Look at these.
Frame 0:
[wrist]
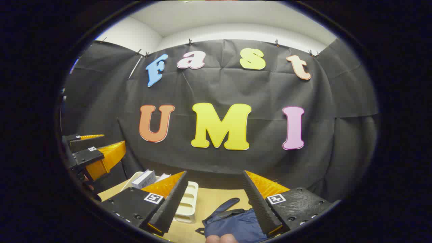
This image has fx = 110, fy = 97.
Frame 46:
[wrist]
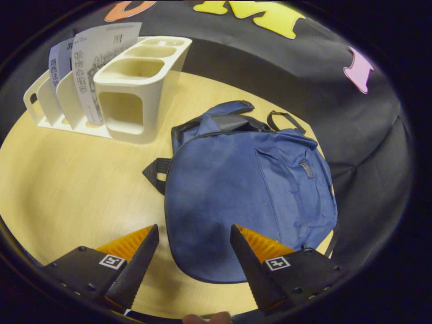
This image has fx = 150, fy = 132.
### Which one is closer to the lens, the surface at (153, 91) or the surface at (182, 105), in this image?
The surface at (153, 91).

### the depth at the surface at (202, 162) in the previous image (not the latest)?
654 millimetres.

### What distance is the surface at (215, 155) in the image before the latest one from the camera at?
644 millimetres.

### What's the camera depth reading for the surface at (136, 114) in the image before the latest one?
717 millimetres.

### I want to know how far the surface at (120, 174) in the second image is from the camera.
237 millimetres.

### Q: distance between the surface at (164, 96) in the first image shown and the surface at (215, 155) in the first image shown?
572 millimetres.

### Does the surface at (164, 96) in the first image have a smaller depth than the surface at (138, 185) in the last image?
No.

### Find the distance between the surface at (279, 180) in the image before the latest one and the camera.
615 millimetres.

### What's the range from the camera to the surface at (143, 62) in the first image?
731 millimetres.

